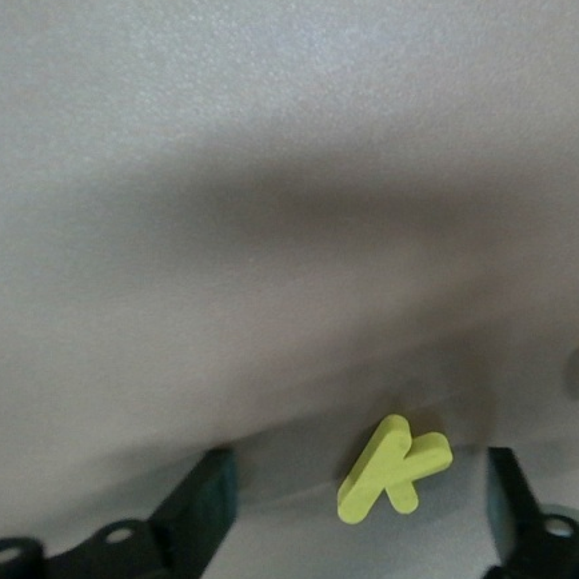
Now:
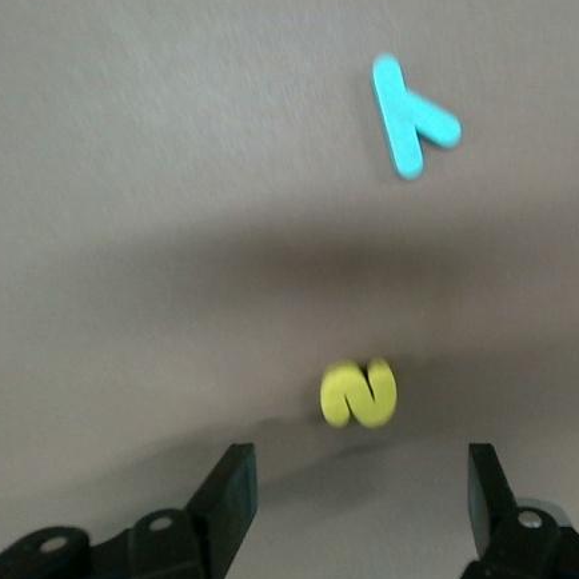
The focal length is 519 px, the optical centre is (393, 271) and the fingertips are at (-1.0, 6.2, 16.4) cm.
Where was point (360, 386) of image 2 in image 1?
out of view
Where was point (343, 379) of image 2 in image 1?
out of view
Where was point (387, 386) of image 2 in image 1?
out of view
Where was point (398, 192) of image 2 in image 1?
out of view
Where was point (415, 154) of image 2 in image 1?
out of view
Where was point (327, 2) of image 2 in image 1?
out of view
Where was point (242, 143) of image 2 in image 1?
[493, 72]
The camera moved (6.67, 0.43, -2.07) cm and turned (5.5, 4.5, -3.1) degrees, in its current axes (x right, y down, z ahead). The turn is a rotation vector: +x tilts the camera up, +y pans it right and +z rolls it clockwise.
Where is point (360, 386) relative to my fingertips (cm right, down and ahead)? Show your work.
In image 1: out of view, so can't triangulate
Depth ≈ 16.6 cm
Right of the camera = (x - centre x) * depth / focal length = (360 - 393) * 16.6 / 519 = -1.1 cm
Down from the camera = (y - centre y) * depth / focal length = (386 - 271) * 16.6 / 519 = 3.7 cm
Offset = (right, down, depth) - fingertips = (-1.1, 3.7, 16.6) - (-1.0, 6.2, 16.4) = (-0.1, -2.5, 0.2) cm
Between the fingers? no
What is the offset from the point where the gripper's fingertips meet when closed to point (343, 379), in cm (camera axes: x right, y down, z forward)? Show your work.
In image 1: out of view, so can't triangulate
Depth ≈ 16.5 cm
Right of the camera = (x - centre x) * depth / focal length = (343 - 393) * 16.5 / 519 = -1.6 cm
Down from the camera = (y - centre y) * depth / focal length = (379 - 271) * 16.5 / 519 = 3.4 cm
Offset = (right, down, depth) - fingertips = (-1.6, 3.4, 16.5) - (-1.0, 6.2, 16.4) = (-0.6, -2.8, 0.1) cm
Between the fingers? no
